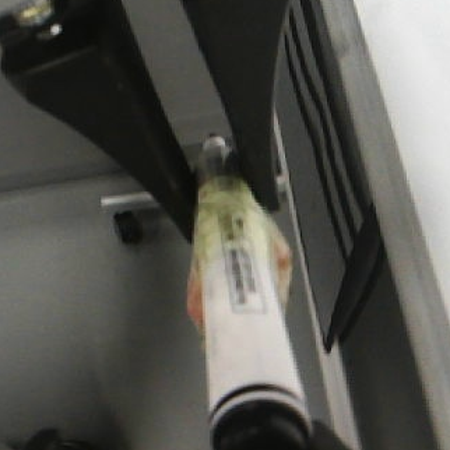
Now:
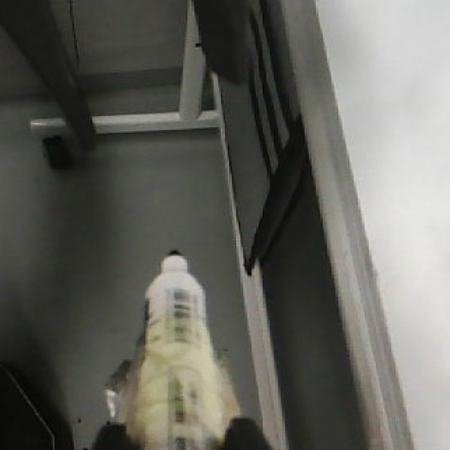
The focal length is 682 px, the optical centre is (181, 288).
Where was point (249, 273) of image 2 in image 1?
[328, 351]
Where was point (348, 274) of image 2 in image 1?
[442, 391]
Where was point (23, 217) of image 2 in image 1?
[96, 294]
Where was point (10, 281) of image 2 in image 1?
[86, 358]
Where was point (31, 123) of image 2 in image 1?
[102, 201]
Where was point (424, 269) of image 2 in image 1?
out of view
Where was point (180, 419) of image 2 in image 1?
moved
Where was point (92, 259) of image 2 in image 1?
[166, 332]
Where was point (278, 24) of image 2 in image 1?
[346, 123]
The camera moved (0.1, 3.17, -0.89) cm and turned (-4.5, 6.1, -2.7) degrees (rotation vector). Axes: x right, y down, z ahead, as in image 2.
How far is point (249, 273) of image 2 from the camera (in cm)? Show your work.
In image 1: (328, 351)
Lens distortion: small
Without the rotation = (328, 351) rotated by (4.5, -6.1, 2.7) degrees = (251, 302)
Shift in y = 302 - 273 = 29 px
Pixels from centre = 302 - 288 = 14 px
Depth = (focal length * move down - pixels from centre * move ahead) / shift = (682 * 3.17 - 14 * (-0.89)) / 29 = (2161.94 - (-12.46)) / 29 = 2174.4 / 29 = 75.0 cm
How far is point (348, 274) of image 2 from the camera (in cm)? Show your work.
In image 1: (442, 391)
Lens distortion: small
Without the rotation = (442, 391) rotated by (4.5, -6.1, 2.7) degrees = (356, 344)
Shift in y = 344 - 274 = 70 px
Pixels from centre = 344 - 288 = 56 px
Depth = (focal length * move down - pixels from centre * move ahead) / shift = (682 * 3.17 - 56 * (-0.89)) / 70 = (2161.94 - (-49.84)) / 70 = 2211.78 / 70 = 31.6 cm
